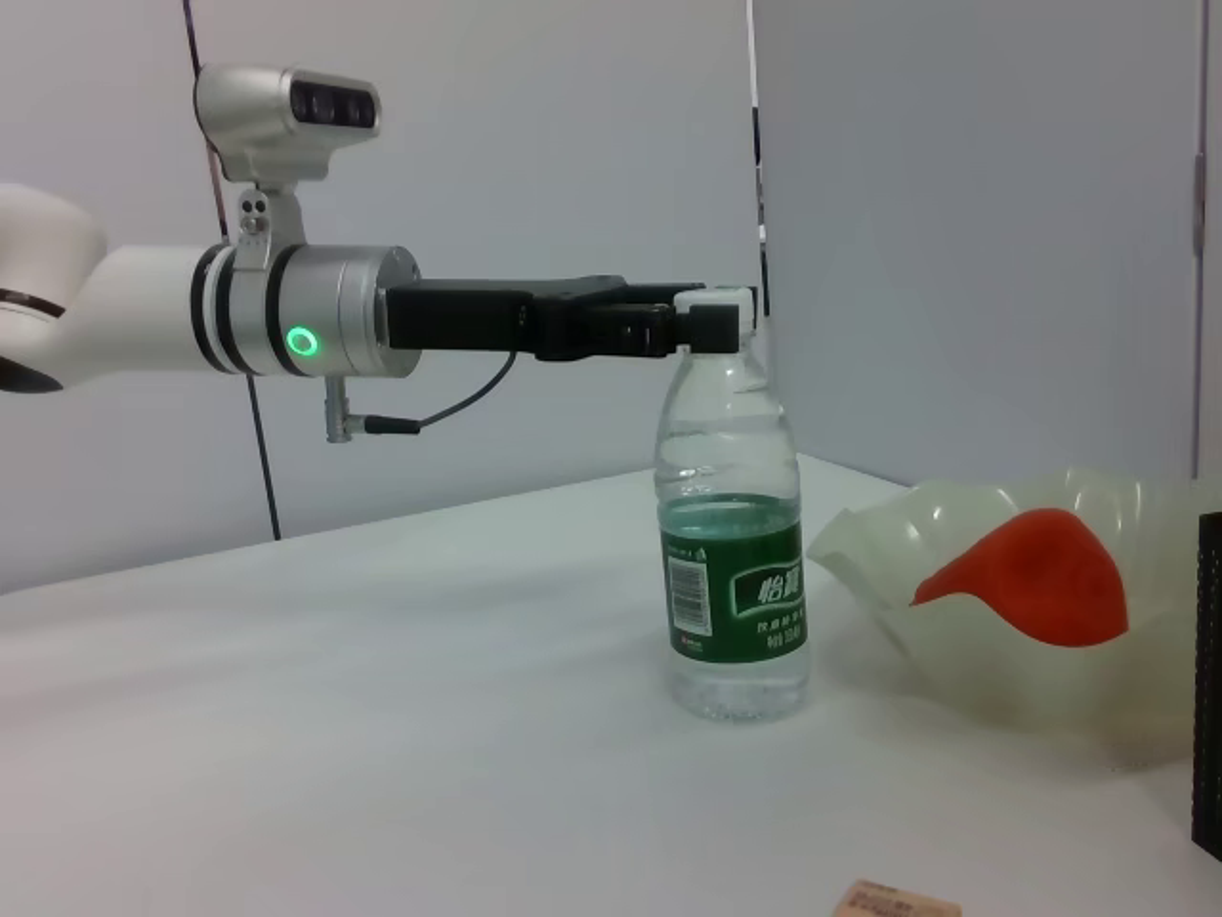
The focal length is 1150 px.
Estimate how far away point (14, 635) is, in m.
0.676
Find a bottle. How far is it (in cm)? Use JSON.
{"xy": [728, 457], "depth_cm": 46.2}
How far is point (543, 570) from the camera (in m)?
0.707
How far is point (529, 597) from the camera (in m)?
0.662
